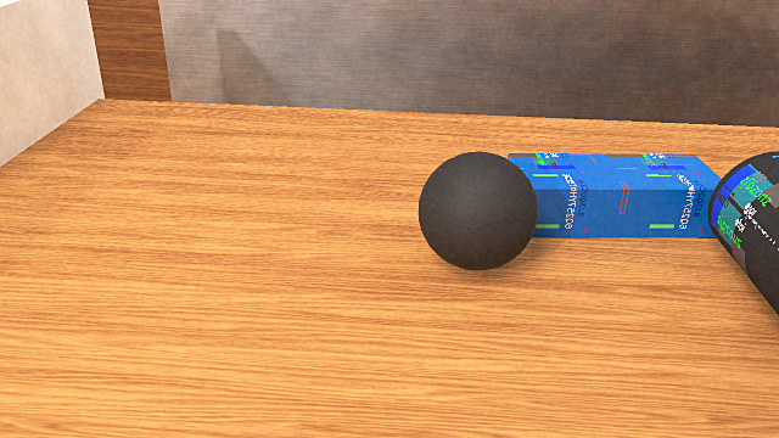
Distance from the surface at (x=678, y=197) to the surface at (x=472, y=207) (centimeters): 14.7
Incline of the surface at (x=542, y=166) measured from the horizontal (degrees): 0
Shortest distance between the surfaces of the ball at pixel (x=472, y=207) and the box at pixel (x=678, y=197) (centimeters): 0.9
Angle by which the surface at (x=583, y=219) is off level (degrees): 90
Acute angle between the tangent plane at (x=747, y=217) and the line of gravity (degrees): 20
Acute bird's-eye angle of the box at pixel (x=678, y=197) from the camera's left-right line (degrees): 1
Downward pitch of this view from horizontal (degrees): 28
